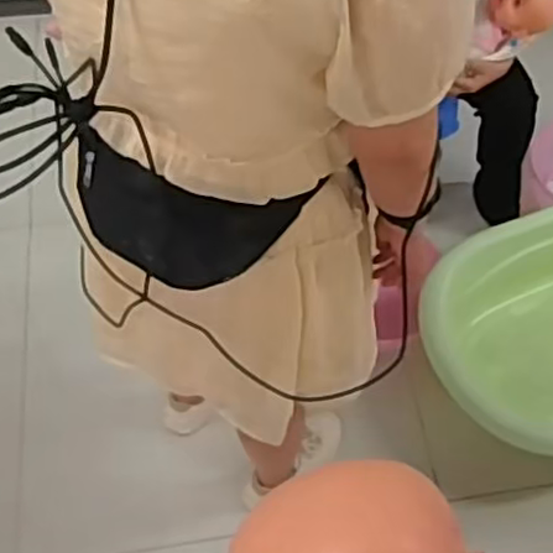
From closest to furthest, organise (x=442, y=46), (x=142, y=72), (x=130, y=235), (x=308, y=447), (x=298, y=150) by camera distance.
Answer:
(x=442, y=46) → (x=142, y=72) → (x=298, y=150) → (x=130, y=235) → (x=308, y=447)

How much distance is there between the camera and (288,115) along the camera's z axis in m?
0.665

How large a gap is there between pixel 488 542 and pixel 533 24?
1015mm

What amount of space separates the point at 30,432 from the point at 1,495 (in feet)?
0.412

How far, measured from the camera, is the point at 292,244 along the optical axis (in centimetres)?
83.5

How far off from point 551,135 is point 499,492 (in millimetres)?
893

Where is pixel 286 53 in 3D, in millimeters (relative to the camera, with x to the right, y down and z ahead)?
(8, -166, 586)

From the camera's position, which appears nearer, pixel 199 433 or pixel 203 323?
pixel 203 323

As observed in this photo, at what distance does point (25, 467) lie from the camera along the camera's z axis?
1.540 m

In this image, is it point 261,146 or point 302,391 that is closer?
point 261,146

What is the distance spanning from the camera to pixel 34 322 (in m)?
1.646

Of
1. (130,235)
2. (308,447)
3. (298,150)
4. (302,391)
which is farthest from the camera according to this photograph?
(308,447)

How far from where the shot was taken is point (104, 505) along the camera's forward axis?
1.471 meters

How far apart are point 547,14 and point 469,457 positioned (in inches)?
33.46

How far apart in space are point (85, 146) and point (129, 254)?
0.125 m

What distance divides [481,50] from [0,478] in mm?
1238

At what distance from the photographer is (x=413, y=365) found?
1496 mm

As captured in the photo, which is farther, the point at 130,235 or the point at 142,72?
the point at 130,235

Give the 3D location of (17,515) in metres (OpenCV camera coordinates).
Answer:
(-0.483, 0.448, 1.497)

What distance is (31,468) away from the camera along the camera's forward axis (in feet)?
5.042

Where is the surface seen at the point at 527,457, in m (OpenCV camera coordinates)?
(0.490, 0.353, 1.498)

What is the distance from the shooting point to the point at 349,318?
96.8cm

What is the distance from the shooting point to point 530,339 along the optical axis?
1675mm
